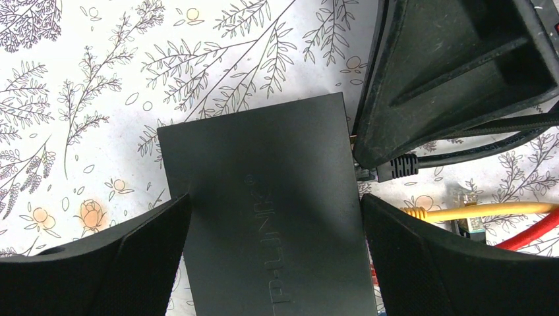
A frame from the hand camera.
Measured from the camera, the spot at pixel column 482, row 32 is 4 inches away.
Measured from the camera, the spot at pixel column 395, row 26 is 4 inches away.
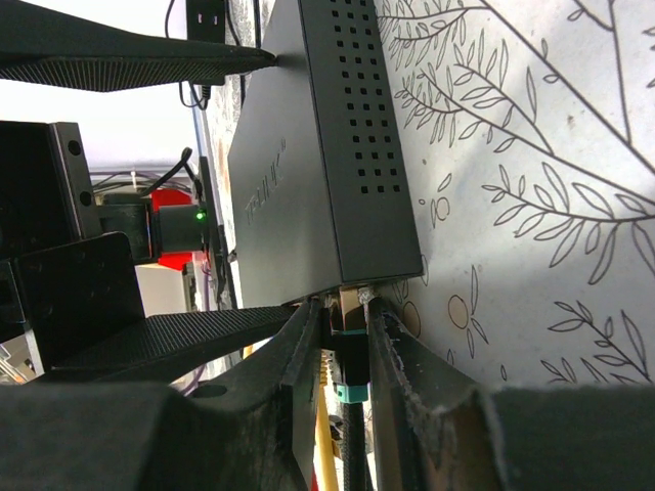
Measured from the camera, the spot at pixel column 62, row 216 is 7 inches away.
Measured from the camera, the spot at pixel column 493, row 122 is 4 inches away.
